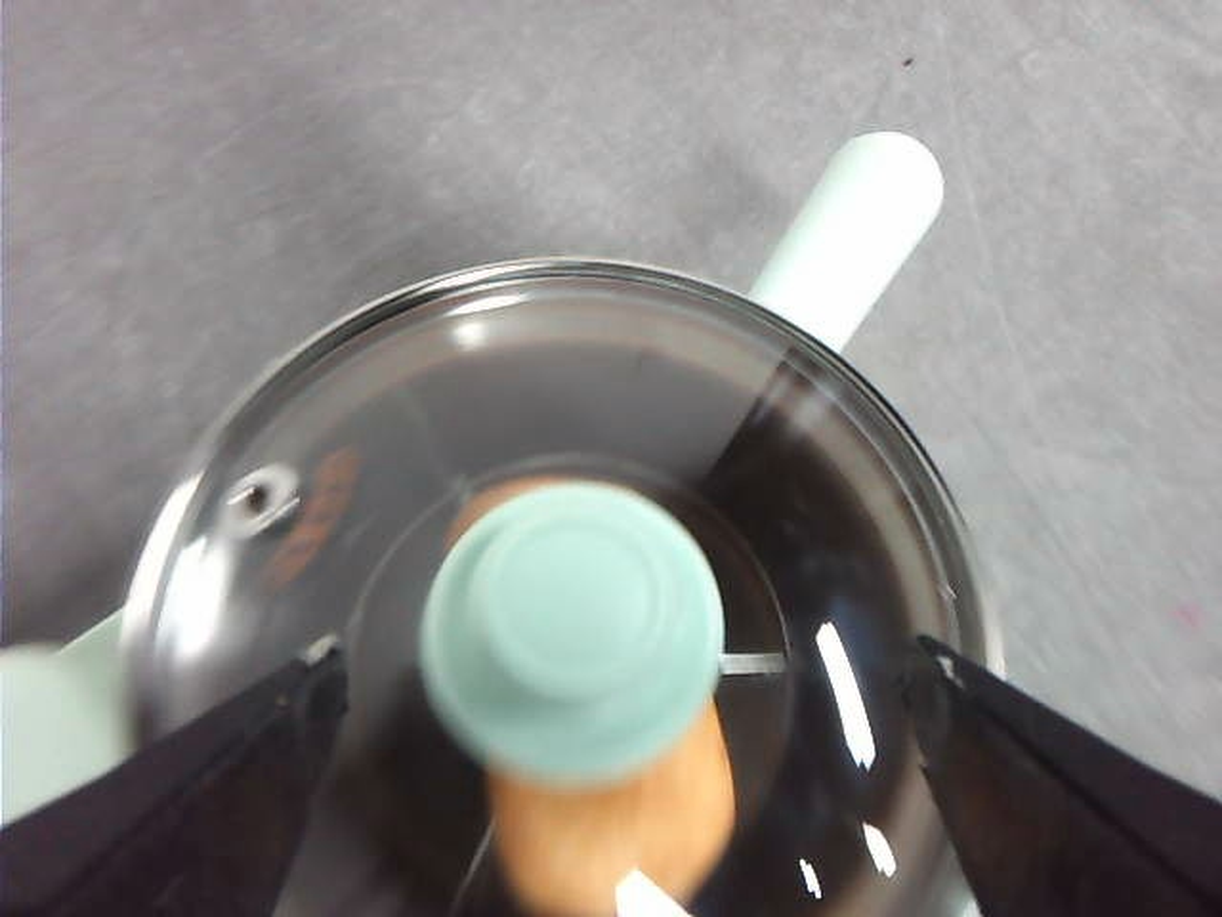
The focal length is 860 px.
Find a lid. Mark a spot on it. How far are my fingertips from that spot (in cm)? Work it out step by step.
Where the fingertips would meet: pixel (632, 667), depth: about 12.3 cm
Lid: pixel (316, 514), depth: about 18.2 cm
Forward = object depth - fingertip depth = 18.2 - 12.3 = 5.9 cm
Right of the fingertips: about -6.6 cm
Down from the fingertips: about -1.8 cm
Straight-line distance = sqrt(forward^2 + right^2 + down^2) = sqrt(5.9^2 + (-6.6)^2 + (-1.8)^2) = 9.0 cm
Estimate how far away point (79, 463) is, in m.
0.313
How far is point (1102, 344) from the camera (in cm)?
35.2
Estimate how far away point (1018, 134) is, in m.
0.384
